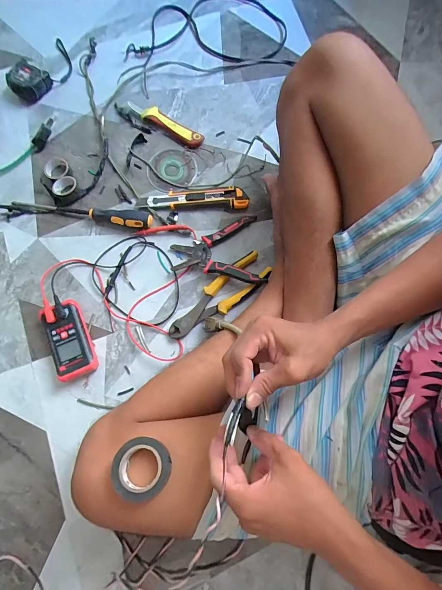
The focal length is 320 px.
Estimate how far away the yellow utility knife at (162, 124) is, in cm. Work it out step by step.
Opposite edges: (128, 102), (201, 144)
Real span across the view ≈ 16.2 cm
Span in pixels = √((201 - 128)² + (144 - 102)²) = 84 px
Depth = focal length × real span / span in pixels = 320 × 16.2 / 84 = 61.7 cm
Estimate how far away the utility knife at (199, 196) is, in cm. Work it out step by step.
Opposite edges: (138, 199), (249, 199)
Real span across the view ≈ 19.8 cm
Span in pixels = 249 - 138 = 111 px
Depth = focal length × real span / span in pixels = 320 × 19.8 / 111 = 57.1 cm
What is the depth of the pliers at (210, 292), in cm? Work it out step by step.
Opposite edges: (169, 327), (257, 258)
Real span across the view ≈ 18.4 cm
Span in pixels = √((257 - 169)² + (327 - 258)²) = 112 px
Depth = focal length × real span / span in pixels = 320 × 18.4 / 112 = 52.6 cm
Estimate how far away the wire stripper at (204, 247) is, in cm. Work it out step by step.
Opposite edges: (170, 247), (268, 277)
Real span across the view ≈ 17.4 cm
Span in pixels = √((268 - 170)² + (277 - 247)²) = 102 px
Depth = focal length × real span / span in pixels = 320 × 17.4 / 102 = 54.6 cm
